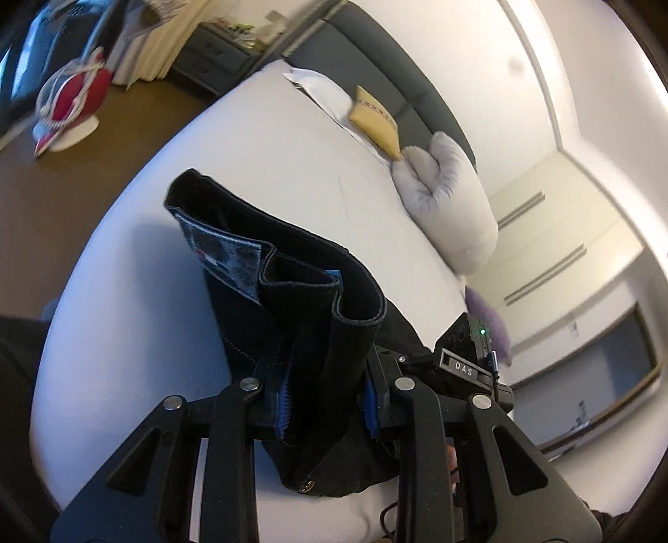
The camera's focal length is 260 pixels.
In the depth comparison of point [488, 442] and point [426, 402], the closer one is point [488, 442].
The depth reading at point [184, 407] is 6.3cm.
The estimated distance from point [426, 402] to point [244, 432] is 5.4cm.
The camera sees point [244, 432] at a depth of 5.7cm.
